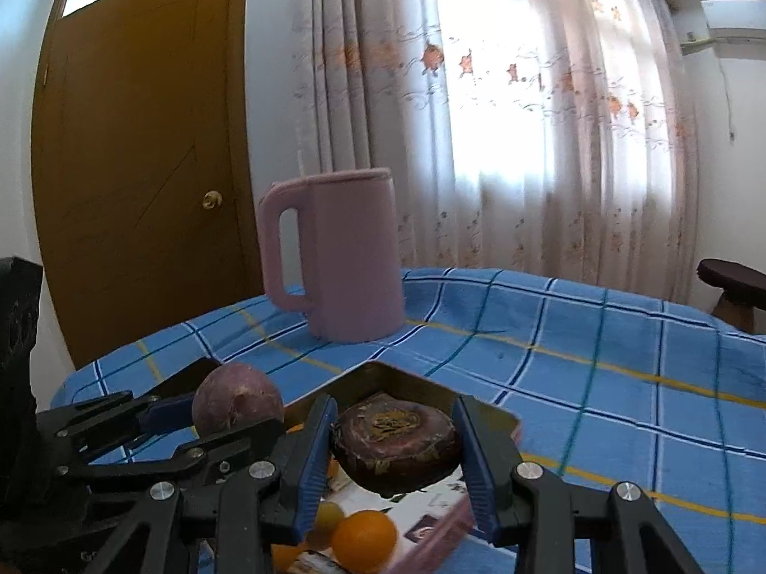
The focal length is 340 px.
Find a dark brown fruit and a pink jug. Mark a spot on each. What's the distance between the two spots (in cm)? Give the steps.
Dark brown fruit: pixel (393, 446), depth ≈ 9.5 cm
Pink jug: pixel (352, 300), depth ≈ 42.6 cm
Difference in the image plane ≈ 7.5 cm
Depth difference = 42.6 - 9.5 = 33.1 cm
Distance = √(difference in the image plane² + depth difference²) = √(7.5² + 33.1²) = 33.9 cm
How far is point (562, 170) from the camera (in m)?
1.165
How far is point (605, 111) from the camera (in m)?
1.115
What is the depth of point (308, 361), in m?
0.397
